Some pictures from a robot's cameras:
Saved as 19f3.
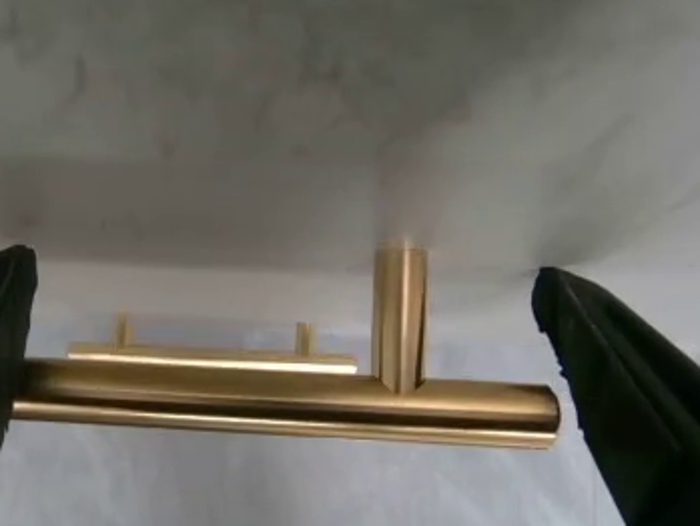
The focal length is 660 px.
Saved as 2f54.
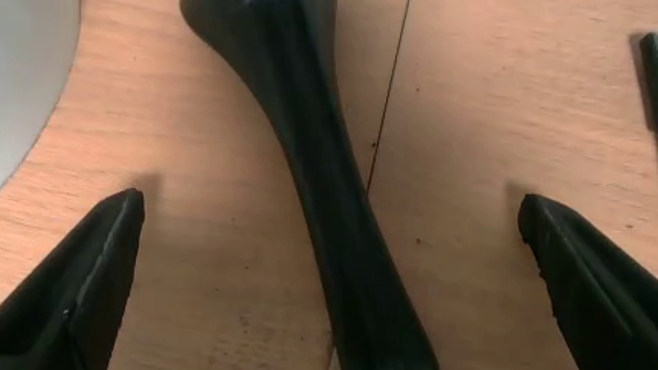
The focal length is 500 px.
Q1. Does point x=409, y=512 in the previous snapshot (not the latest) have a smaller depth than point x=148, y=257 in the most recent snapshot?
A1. nope

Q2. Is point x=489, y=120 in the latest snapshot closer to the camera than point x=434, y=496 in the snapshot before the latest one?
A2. yep

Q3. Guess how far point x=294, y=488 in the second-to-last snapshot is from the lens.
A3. 457 mm

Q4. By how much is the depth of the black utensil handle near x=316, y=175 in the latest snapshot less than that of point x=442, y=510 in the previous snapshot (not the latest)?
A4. 345 mm

